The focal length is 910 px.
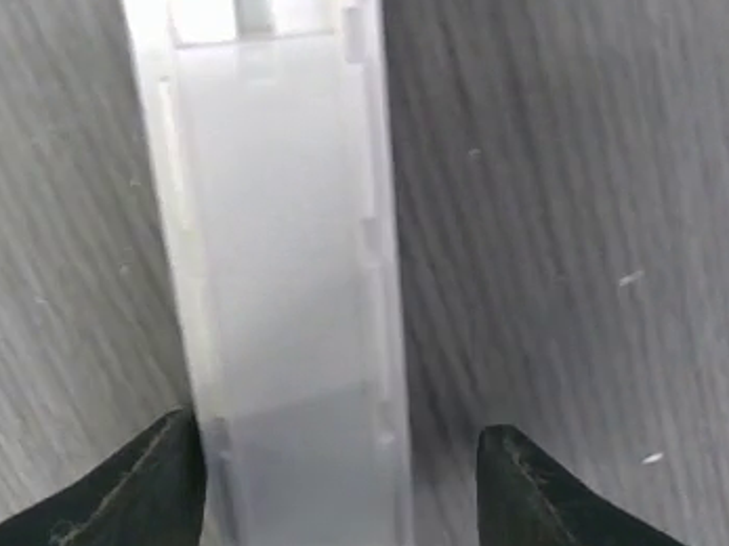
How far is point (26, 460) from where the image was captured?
15.0 centimetres

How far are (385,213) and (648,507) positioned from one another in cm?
8.2

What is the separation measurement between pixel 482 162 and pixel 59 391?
0.076 meters

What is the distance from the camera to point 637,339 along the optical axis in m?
0.148

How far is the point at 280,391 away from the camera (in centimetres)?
12.4

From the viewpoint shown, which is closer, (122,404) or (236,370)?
(236,370)

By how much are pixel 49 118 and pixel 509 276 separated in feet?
0.238

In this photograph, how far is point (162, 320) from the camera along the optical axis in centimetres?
14.3

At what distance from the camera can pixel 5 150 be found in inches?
5.20

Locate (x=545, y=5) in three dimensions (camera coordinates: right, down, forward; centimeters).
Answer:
(2.5, -3.7, 12.9)

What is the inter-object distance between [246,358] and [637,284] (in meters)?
0.064

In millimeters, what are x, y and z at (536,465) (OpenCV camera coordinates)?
(22, 25, 116)

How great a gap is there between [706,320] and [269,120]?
8.1 cm

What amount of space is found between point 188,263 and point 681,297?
0.260 ft

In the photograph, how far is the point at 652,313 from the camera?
14.7 centimetres

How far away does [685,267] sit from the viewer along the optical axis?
14.4 cm

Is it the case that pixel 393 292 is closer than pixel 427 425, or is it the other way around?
pixel 393 292

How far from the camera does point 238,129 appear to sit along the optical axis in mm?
109

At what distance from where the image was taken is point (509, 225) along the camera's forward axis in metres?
0.140

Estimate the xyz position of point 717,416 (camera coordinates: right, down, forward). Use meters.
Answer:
(0.060, 0.025, 0.154)
